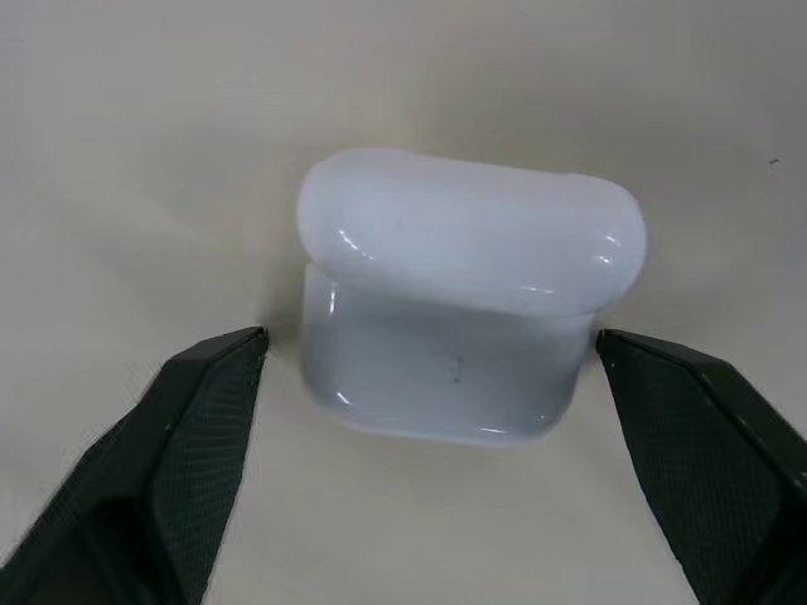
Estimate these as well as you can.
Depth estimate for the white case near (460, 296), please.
Its depth is about 0.073m.

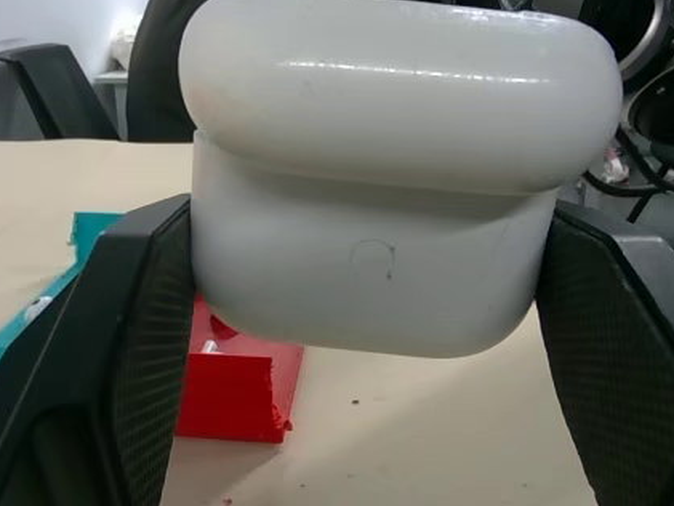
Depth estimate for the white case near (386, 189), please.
Its depth is about 0.083m.

